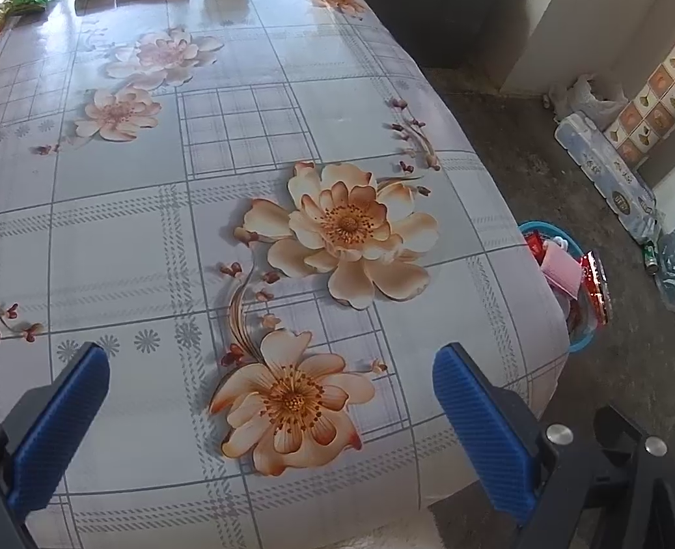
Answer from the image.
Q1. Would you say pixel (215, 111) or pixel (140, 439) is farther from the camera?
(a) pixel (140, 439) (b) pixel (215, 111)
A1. (b) pixel (215, 111)

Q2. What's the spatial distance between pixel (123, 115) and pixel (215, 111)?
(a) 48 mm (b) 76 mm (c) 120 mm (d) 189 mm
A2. (b) 76 mm

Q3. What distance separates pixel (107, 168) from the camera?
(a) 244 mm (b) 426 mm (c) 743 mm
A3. (a) 244 mm

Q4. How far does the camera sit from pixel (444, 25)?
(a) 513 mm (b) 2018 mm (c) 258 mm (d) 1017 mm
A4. (d) 1017 mm

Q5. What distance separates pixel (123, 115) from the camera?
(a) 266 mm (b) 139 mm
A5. (a) 266 mm

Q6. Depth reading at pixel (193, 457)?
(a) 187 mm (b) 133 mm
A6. (a) 187 mm

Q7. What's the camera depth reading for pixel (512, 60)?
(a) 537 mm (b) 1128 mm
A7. (b) 1128 mm

